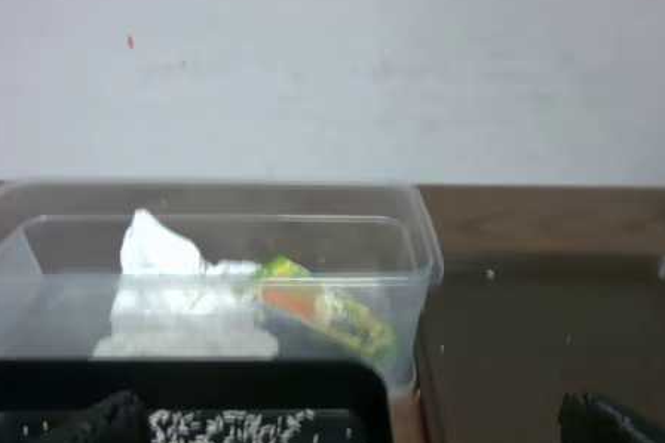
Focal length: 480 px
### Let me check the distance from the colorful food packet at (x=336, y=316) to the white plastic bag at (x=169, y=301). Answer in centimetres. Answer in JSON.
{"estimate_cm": 10.1}

